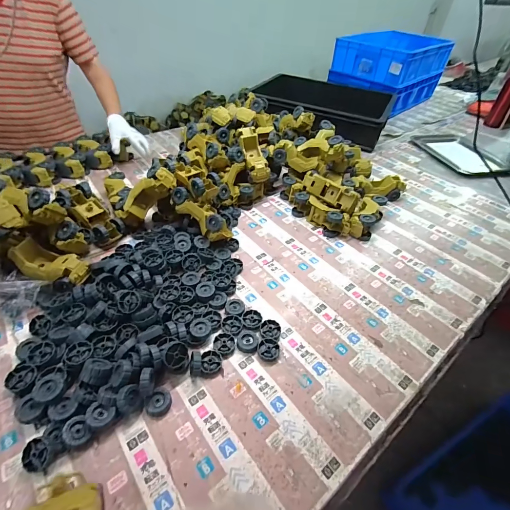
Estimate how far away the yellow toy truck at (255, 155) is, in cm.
80.9
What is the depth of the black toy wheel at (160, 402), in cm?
44.0
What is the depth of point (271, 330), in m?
0.54
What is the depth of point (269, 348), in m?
0.51
